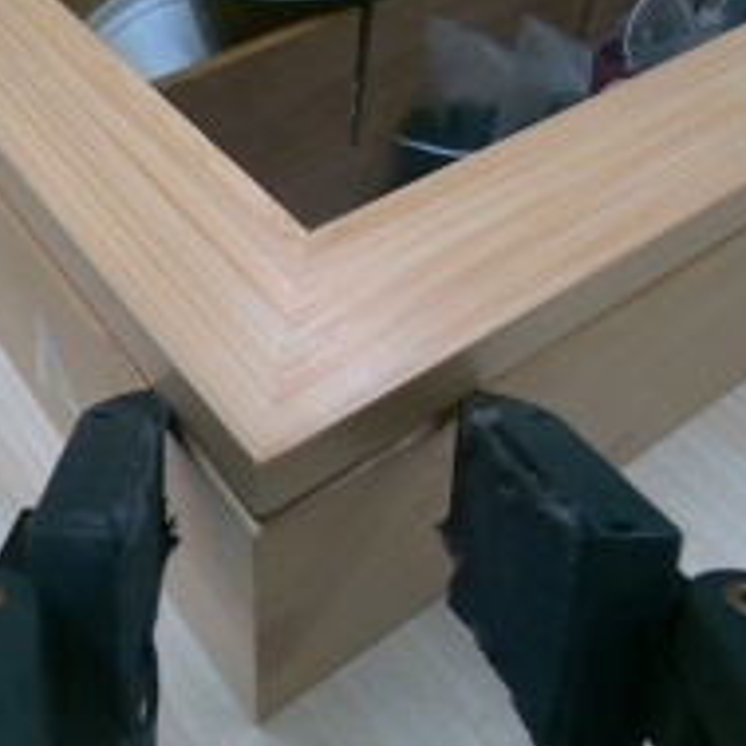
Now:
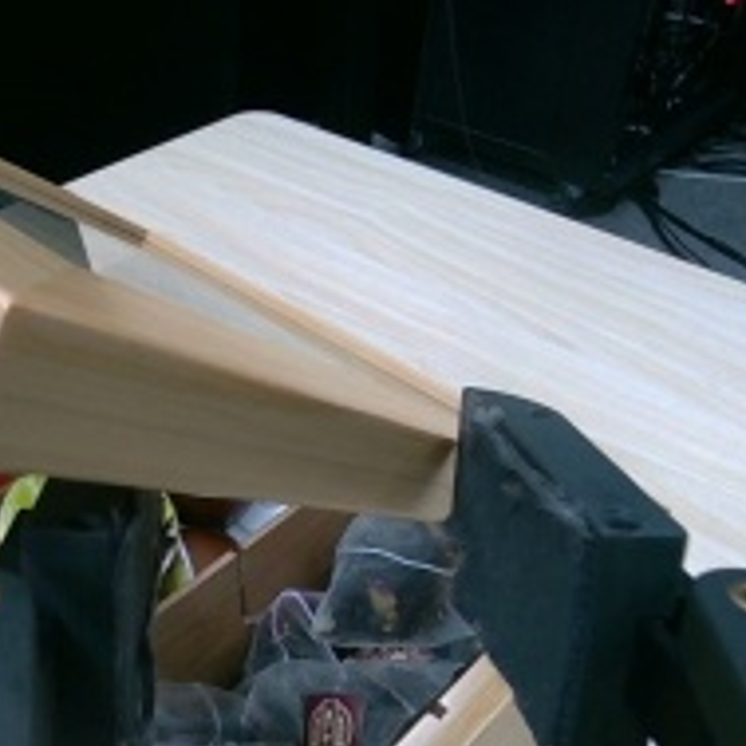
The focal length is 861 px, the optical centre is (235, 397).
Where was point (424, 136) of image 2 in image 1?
out of view
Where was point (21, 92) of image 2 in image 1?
out of view
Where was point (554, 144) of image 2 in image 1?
out of view
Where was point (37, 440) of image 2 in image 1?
moved
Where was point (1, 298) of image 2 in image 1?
moved
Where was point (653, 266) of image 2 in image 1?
out of view
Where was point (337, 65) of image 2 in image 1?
out of view
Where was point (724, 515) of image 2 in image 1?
out of view
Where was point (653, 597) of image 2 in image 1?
on the gripper
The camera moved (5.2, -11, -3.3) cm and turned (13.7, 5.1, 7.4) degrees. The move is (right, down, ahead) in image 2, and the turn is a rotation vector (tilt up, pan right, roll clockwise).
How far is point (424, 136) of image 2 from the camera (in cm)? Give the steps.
In image 1: out of view, so can't triangulate
Depth ≈ 178.1 cm
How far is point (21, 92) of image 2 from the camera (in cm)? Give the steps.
In image 1: out of view, so can't triangulate
Depth ≈ 125.6 cm
